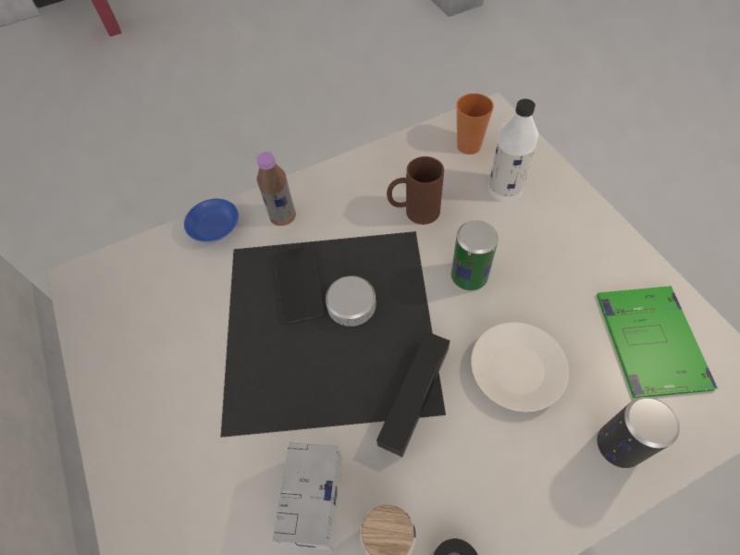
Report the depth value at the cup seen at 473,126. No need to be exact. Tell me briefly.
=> Roughly 1017mm from the viewpoint.
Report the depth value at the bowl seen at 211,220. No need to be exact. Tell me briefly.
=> Roughly 1028mm from the viewpoint.
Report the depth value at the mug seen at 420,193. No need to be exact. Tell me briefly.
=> Roughly 928mm from the viewpoint.
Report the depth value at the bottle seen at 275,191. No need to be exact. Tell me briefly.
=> Roughly 933mm from the viewpoint.
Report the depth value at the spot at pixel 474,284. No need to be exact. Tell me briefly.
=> Roughly 895mm from the viewpoint.
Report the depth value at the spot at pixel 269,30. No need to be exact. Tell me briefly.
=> Roughly 2436mm from the viewpoint.
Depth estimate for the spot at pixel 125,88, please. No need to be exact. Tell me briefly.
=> Close to 2265mm.
